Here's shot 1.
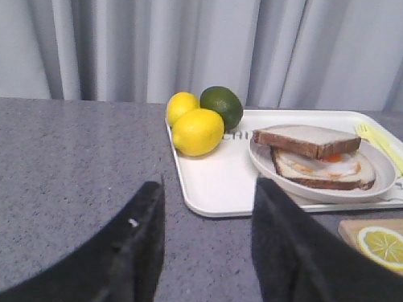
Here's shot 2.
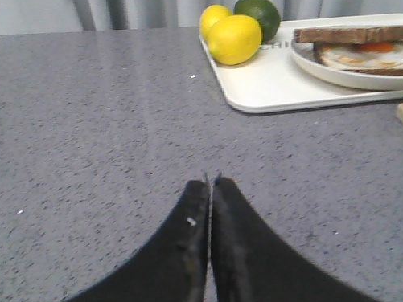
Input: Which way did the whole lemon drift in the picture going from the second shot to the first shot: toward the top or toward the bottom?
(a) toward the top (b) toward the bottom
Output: b
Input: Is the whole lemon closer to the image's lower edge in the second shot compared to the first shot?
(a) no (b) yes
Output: a
